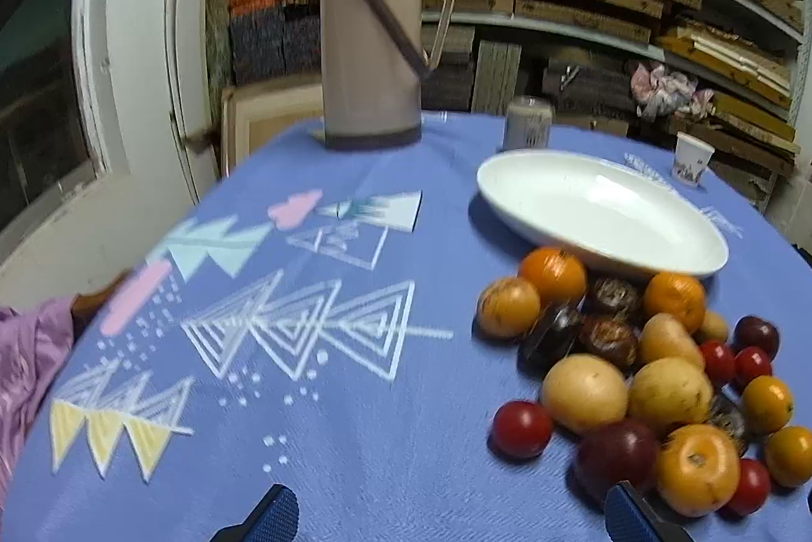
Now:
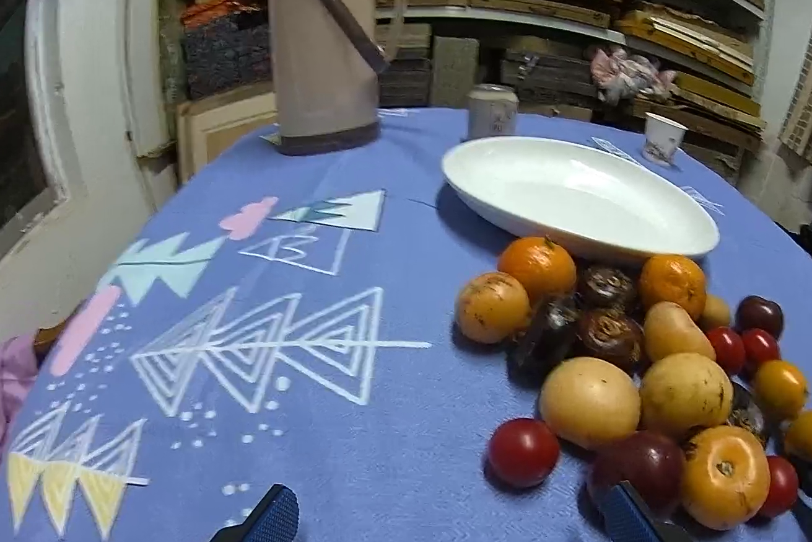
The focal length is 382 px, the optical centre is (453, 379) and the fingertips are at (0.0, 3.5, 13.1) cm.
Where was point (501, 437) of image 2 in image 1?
[504, 415]
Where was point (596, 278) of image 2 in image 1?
[604, 289]
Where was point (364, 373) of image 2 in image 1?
[394, 354]
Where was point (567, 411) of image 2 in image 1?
[563, 399]
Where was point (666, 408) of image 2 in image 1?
[649, 403]
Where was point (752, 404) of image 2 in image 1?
[735, 412]
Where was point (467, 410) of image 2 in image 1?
[480, 392]
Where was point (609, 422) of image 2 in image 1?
[598, 411]
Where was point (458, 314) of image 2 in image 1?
[479, 311]
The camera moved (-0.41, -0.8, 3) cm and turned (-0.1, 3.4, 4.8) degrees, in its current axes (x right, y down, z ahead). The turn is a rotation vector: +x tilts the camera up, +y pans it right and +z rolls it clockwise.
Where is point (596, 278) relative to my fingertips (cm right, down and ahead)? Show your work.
Same point in image 1: (604, 289)
Lens distortion: small
With the camera's turn undone = (604, 289) rotated by (0.1, -3.4, -4.8) degrees = (571, 279)
Shift in x = 571 − 596 = -25 px
Pixels from centre = 571 − 453 = 118 px
Depth = (focal length × move right − pixels from centre × move ahead) / shift = (382 × (-0.41) − 118 × 3) / (-25) = (-156.62 − 354) / (-25) = -510.62 / (-25) = 20.4 cm
Right of the camera ≈ 8.3 cm
Down from the camera ≈ -5.8 cm
From the fingertips = (right, down, depth) − fingertips = (8.3, -5.8, 20.4) − (0.0, 3.5, 13.1) = (8.3, -9.3, 7.3) cm
Would closing now pinch that exact spot? no
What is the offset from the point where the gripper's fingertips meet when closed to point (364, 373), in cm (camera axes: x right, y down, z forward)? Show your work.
Same point in image 1: (394, 354)
Lens distortion: small
With the camera's turn undone = (394, 354) rotated by (0.1, -3.4, -4.8) degrees = (369, 359)
Shift in y = 359 − 373 = -14 px
Pixels from centre = 359 − 379 = -20 px
Depth = (focal length × move down − pixels from centre × move ahead) / shift = (382 × (-0.8) − (-20) × 3) / (-14) = (-305.6 − (-60)) / (-14) = -245.6 / (-14) = 17.5 cm
Right of the camera = (x − centre x) × depth / focal length = (364 − 453) × 17.5 / 382 = -4.1 cm
Down from the camera = (y − centre y) × depth / focal length = (373 − 379) × 17.5 / 382 = -0.3 cm
From the fingertips = (right, down, depth) − fingertips = (-4.1, -0.3, 17.5) − (0.0, 3.5, 13.1) = (-4.1, -3.8, 4.4) cm
Would closing now pinch that exact spot? no
